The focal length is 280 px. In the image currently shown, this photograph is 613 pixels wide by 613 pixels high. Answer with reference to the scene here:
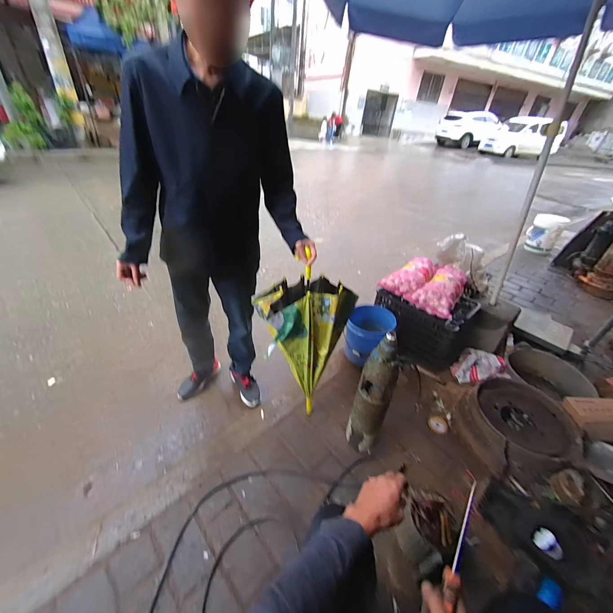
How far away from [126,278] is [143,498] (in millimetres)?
797

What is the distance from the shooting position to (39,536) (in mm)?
1080

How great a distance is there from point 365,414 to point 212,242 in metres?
0.828

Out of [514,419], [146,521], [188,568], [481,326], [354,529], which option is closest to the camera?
[354,529]

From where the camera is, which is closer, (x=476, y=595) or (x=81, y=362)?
(x=476, y=595)

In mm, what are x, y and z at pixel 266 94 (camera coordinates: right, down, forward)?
(-122, -644, 857)

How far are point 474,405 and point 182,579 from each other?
1250 millimetres

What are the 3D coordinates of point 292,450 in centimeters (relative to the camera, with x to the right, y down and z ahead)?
(-5.8, 60.9, 119.6)

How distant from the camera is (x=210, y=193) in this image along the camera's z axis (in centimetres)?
89.3

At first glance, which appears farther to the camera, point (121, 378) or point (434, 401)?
point (121, 378)

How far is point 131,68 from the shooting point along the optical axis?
2.451ft

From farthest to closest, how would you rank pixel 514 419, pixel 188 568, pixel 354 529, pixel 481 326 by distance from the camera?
pixel 481 326 → pixel 514 419 → pixel 188 568 → pixel 354 529

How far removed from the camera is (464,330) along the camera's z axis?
1749 mm

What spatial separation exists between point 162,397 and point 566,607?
5.840 ft

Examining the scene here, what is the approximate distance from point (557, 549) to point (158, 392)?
5.965 ft

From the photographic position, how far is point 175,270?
1.112 meters

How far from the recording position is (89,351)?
6.063 feet

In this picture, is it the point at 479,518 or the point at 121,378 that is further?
the point at 121,378

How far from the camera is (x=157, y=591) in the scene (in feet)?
2.729

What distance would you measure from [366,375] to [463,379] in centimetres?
89.0

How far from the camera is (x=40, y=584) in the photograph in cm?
84.4

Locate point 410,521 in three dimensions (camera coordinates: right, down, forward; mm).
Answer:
(318, 656, 862)

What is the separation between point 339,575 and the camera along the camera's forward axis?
42.9 cm
